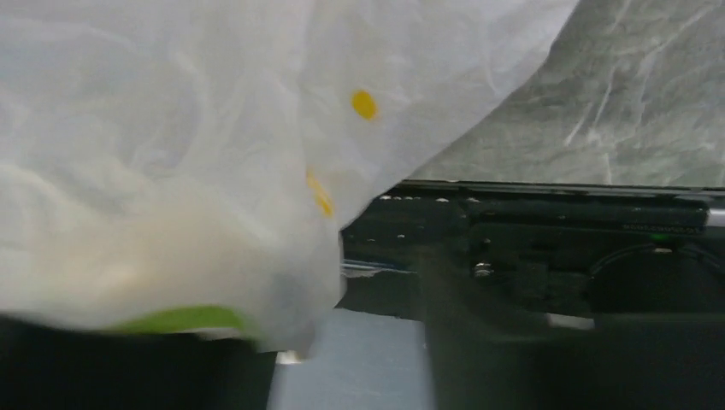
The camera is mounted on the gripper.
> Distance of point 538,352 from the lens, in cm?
5.6 centimetres
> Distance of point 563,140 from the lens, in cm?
19.5 centimetres
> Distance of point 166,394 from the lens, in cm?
6.7 centimetres
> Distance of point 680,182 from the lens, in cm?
18.7 centimetres
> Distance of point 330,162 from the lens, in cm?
20.8 centimetres
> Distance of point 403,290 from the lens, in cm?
28.6 centimetres
